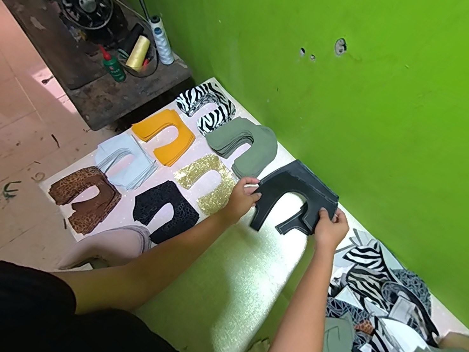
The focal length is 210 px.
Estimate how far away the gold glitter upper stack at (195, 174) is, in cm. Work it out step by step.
Edge pixels: (188, 164), (223, 206)
Actual size ≈ 15.4 cm
Size in the image = sqrt((223 - 188)^2 + (206 - 164)^2) = 55 px
Depth = focal length * actual size / size in the image = 210 * 15.4 / 55 = 58.8 cm
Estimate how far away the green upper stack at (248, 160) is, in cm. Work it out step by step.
Edge pixels: (216, 128), (259, 175)
Actual size ≈ 17.9 cm
Size in the image = sqrt((259 - 216)^2 + (175 - 128)^2) = 64 px
Depth = focal length * actual size / size in the image = 210 * 17.9 / 64 = 58.7 cm
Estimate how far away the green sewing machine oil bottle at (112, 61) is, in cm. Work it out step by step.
Edge pixels: (99, 45), (123, 81)
Actual size ≈ 14.0 cm
Size in the image = sqrt((123 - 99)^2 + (81 - 45)^2) = 43 px
Depth = focal length * actual size / size in the image = 210 * 14.0 / 43 = 68.4 cm
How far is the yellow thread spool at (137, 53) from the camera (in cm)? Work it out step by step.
Edge pixels: (147, 38), (131, 68)
Actual size ≈ 11.2 cm
Size in the image = sqrt((147 - 131)^2 + (68 - 38)^2) = 34 px
Depth = focal length * actual size / size in the image = 210 * 11.2 / 34 = 69.2 cm
